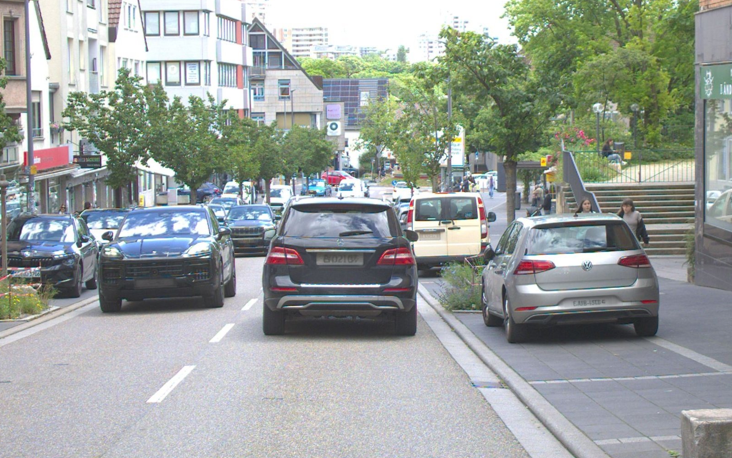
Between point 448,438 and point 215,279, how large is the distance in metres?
14.7

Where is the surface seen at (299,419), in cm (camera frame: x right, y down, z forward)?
(-51, 146, 1218)

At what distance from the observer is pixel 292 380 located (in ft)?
48.7

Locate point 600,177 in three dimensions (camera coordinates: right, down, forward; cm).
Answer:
(703, -155, 4716)

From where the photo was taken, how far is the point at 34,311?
24.4m

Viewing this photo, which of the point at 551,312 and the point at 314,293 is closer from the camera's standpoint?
the point at 551,312

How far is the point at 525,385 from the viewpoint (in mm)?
14588

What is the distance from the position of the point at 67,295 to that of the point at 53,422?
14.3m

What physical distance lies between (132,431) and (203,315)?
1347cm

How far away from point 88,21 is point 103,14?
3894 mm

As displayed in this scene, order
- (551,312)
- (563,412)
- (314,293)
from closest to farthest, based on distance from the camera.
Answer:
(563,412) < (551,312) < (314,293)

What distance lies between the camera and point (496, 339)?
19.6 meters

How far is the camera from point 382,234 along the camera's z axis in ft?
61.4

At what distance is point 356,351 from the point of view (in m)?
18.2

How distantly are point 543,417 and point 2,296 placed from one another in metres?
13.4

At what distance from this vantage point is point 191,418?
12.1 meters

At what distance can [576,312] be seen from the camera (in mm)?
17477

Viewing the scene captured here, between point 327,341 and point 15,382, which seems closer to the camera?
point 15,382

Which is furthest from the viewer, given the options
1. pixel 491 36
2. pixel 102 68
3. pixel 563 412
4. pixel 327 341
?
pixel 102 68

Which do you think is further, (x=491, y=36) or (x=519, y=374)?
(x=491, y=36)

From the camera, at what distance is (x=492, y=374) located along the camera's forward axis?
15670 millimetres

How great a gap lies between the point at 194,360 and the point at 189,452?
6.57m

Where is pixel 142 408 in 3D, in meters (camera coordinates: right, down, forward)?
(-1.82, 1.45, 12.81)
